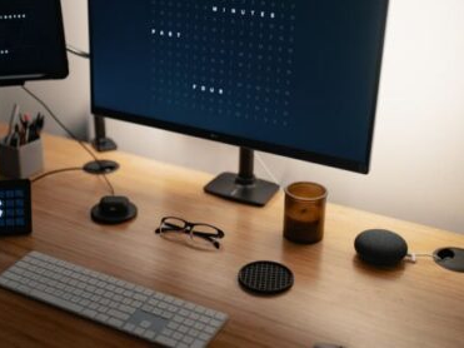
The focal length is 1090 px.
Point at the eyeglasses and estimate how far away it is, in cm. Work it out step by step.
Position in the image: (191, 229)
Edge pixels: (160, 224), (220, 238)
Size in pixels = sqrt((220 - 160)^2 + (238 - 224)^2) = 62 px
Physical size: about 11.6 cm
Distance from the camera = focal length * physical size / size in pixels = 1090 * 11.6 / 62 = 203.9 cm
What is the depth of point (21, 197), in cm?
207.3
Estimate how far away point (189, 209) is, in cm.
213.8
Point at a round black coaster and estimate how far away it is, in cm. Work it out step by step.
Position in the image: (265, 277)
Edge pixels: (239, 276), (293, 278)
Size in pixels = sqrt((293 - 239)^2 + (278 - 276)^2) = 54 px
Physical size: about 9.4 cm
Distance from the camera = focal length * physical size / size in pixels = 1090 * 9.4 / 54 = 189.7 cm
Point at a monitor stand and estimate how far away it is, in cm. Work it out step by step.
Position in the image: (243, 183)
Edge pixels: (206, 184), (278, 188)
Size in pixels = sqrt((278 - 206)^2 + (188 - 184)^2) = 72 px
Physical size: about 14.4 cm
Distance from the camera = focal length * physical size / size in pixels = 1090 * 14.4 / 72 = 218.0 cm
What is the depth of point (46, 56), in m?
2.25
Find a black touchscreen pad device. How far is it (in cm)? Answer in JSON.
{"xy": [1, 33], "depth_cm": 221.7}
